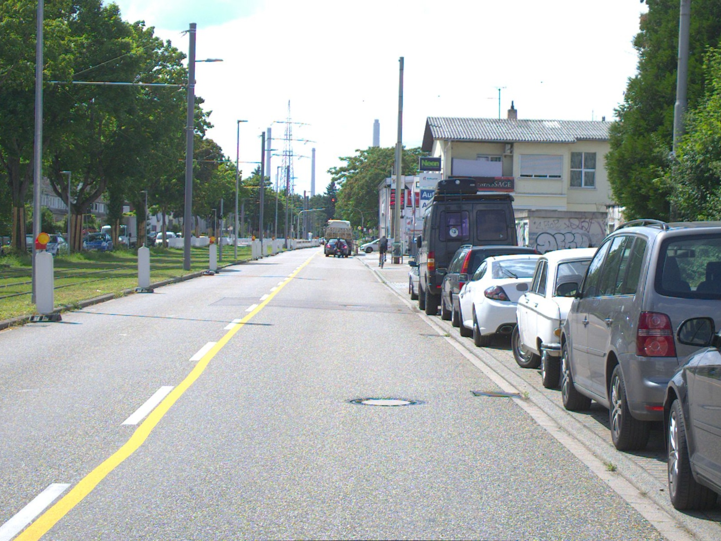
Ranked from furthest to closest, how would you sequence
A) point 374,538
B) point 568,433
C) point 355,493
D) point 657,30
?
point 657,30
point 568,433
point 355,493
point 374,538

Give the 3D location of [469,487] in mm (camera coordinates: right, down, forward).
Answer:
(690, 1359, 9741)

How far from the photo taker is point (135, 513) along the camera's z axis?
8.70m

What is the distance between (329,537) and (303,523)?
34 cm

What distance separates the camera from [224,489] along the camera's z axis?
31.5 feet

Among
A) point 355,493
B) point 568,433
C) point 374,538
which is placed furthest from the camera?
point 568,433

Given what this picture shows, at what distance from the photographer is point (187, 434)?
1215 centimetres

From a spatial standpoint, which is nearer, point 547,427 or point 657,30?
point 547,427

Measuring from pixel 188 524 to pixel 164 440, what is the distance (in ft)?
11.4

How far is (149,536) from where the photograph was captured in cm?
808

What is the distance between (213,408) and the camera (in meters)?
14.0

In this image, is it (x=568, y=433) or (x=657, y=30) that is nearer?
(x=568, y=433)

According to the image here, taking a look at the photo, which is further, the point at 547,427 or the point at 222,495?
the point at 547,427

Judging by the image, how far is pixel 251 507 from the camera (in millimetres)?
8825

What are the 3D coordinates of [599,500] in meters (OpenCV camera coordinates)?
(1.42, 1.36, 9.18)

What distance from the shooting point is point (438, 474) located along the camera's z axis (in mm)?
10323

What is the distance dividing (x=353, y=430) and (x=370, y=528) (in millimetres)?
4099

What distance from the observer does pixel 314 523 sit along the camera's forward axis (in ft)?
27.4

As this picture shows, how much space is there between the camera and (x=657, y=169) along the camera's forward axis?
128ft

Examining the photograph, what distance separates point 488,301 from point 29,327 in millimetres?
7599

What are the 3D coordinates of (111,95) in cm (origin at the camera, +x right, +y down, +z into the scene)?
(-1174, -818, 7279)

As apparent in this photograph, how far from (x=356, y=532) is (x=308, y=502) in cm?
94

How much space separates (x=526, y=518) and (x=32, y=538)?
2.71 meters
